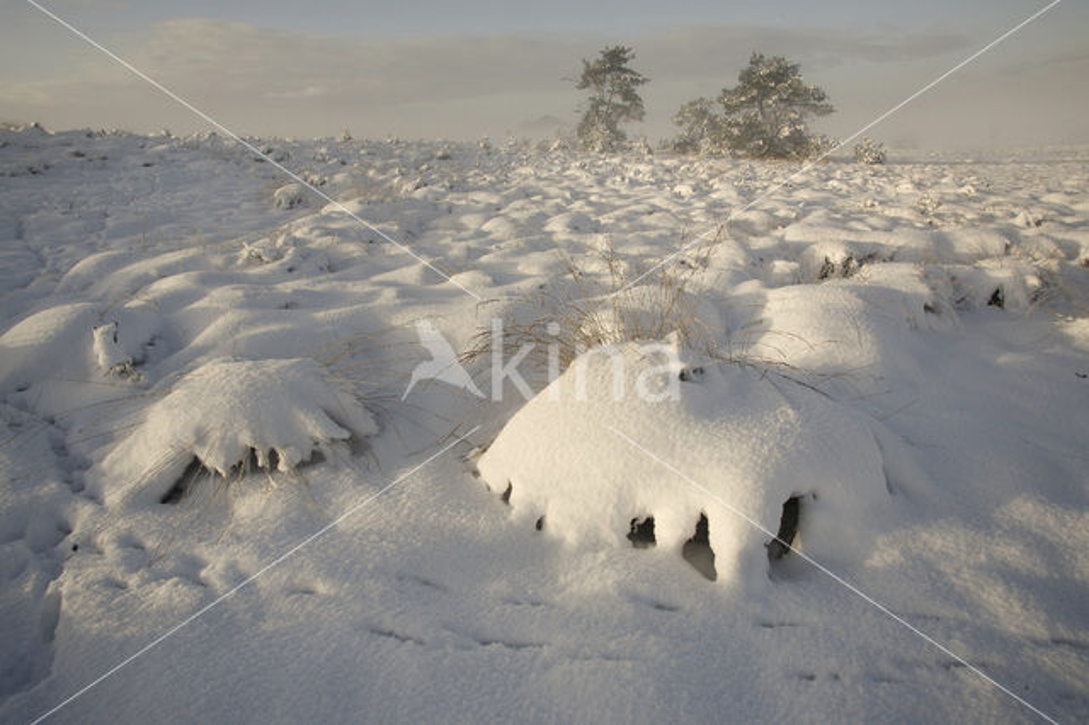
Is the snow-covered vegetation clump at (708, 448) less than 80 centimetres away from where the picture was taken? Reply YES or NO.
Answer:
NO
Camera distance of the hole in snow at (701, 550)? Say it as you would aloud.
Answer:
one hundred nine centimetres
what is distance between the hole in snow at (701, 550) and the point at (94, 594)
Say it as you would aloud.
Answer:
one hundred five centimetres
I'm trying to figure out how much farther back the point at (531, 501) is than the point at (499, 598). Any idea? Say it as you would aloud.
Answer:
fifteen centimetres
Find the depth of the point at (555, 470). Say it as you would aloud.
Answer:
one hundred fifteen centimetres
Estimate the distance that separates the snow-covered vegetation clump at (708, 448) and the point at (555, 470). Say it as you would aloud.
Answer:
twenty-nine centimetres
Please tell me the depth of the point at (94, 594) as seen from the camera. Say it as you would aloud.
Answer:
one hundred four centimetres
